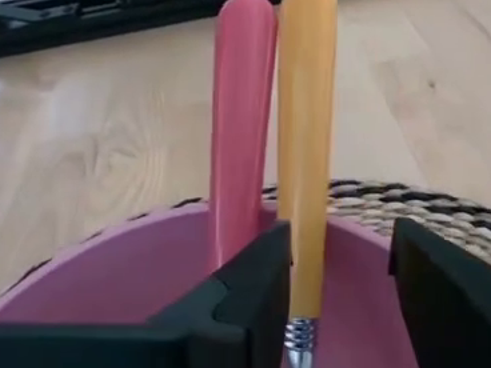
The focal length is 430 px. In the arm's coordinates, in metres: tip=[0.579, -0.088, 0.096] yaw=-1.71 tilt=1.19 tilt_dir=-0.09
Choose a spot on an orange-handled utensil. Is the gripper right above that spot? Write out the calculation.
Orange-handled utensil: pixel (304, 120)
Where the gripper would land: (344, 286)
Error right in the picture: about -0.006 m
Error up in the picture: about 0.029 m
Picture right, in the arm's axes = (cos(yaw), sin(yaw)) = (cos(-1.71), sin(-1.71)) = (-0.139, -0.990)
Picture up, in the arm's axes = (-sin(yaw), cos(yaw)) = (0.990, -0.139)
Move = error right * picture right + error up * picture up = -0.006 * (-0.139, -0.990) + 0.029 * (0.990, -0.139) = (0.030, 0.002) m
Goal = tip + move = (0.579, -0.088) + (0.030, 0.002) = (0.609, -0.086) m
Distance to move = sqrt(0.030^2 + 0.002^2) = 0.030 m
Lined up (within 0.02 m)? 0.030 >= 0.02, so no
